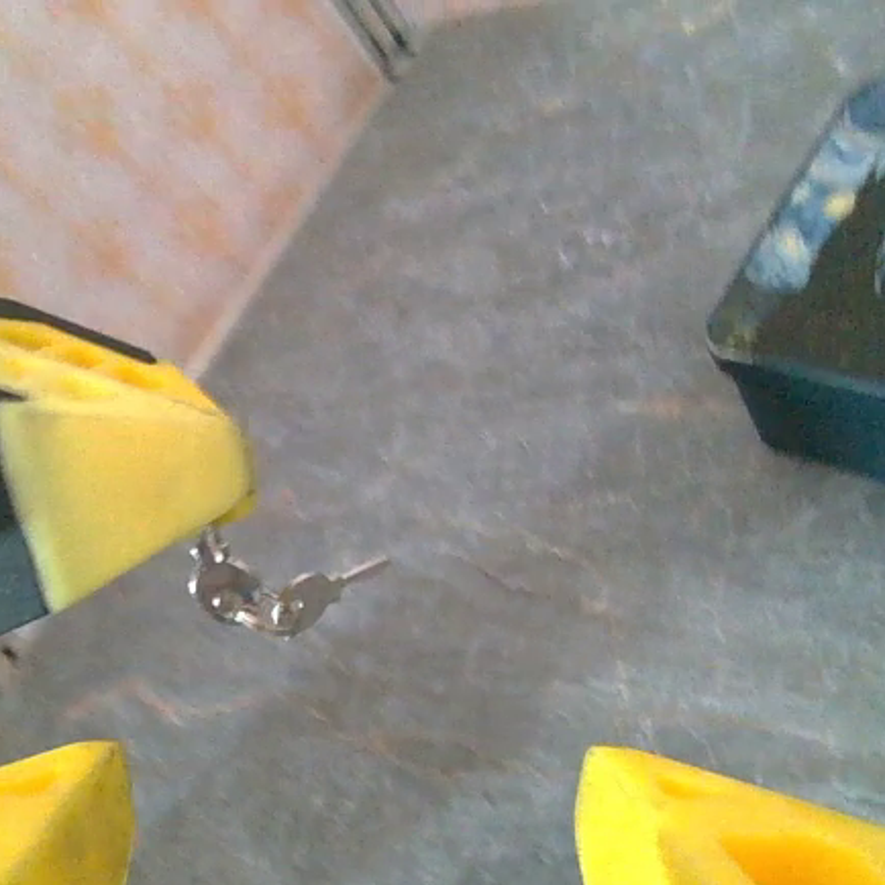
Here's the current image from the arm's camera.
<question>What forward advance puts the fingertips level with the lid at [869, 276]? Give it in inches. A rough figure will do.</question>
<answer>Approx. 8in.</answer>
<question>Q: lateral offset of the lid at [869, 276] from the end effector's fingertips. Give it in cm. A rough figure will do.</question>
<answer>My estimate is 17cm to the right.</answer>
